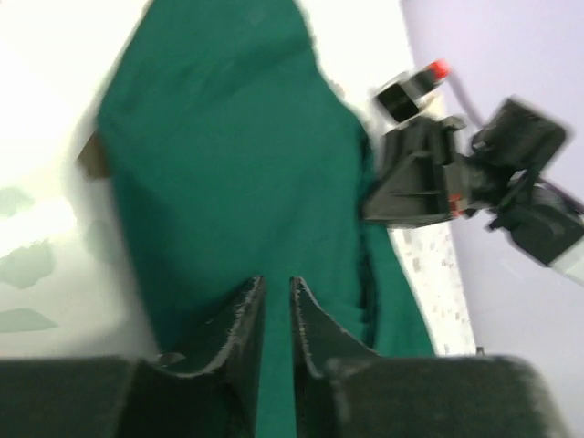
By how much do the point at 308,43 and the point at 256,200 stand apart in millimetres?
134

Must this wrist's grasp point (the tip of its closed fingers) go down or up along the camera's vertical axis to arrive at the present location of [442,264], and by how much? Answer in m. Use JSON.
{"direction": "down", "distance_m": 0.044}

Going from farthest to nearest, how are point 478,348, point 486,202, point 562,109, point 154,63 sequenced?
point 478,348
point 562,109
point 486,202
point 154,63

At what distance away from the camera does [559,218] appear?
1.127 feet

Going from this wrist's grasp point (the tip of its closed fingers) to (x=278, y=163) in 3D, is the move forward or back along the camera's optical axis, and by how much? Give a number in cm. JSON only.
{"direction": "forward", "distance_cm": 5.7}

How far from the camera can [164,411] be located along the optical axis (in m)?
0.04

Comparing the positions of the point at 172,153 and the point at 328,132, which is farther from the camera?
the point at 328,132

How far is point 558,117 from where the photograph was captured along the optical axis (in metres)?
0.58

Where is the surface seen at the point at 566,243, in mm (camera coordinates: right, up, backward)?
(265, -21, -347)

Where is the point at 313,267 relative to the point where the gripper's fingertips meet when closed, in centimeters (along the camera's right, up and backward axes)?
(1.8, -0.4, -7.5)

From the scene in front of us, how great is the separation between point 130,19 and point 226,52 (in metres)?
0.05

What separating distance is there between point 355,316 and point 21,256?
0.679 ft

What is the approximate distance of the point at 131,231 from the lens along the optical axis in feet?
0.41

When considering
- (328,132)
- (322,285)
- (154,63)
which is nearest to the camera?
(154,63)

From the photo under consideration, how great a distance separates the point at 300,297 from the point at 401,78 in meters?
0.31

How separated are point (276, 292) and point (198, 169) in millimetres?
76

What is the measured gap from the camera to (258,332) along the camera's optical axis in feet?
0.37

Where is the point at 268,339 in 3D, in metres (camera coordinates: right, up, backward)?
(-0.015, -0.059, -0.177)

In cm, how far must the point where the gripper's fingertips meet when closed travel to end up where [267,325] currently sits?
4.1

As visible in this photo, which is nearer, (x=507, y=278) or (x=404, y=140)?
(x=404, y=140)

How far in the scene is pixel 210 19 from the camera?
17.0 centimetres

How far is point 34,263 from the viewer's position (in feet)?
0.33

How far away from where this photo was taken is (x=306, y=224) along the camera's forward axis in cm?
22.1

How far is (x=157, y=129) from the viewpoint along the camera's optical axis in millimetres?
137

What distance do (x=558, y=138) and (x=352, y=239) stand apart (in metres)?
0.23

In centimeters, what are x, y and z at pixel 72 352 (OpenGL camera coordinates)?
(-6.7, -3.9, -10.5)

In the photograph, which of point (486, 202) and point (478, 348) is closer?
point (486, 202)
